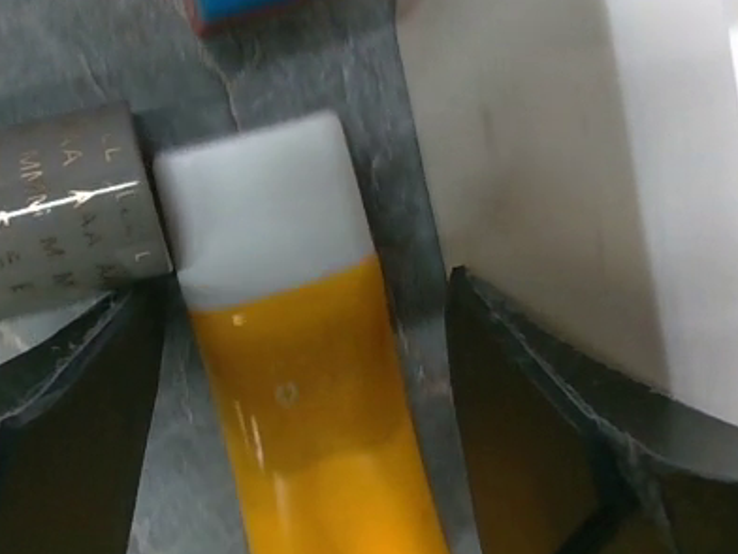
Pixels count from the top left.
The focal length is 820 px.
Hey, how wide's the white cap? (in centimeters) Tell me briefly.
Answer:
Maybe 3.2 centimeters.
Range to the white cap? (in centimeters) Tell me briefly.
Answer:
Depth: 13.5 centimeters.
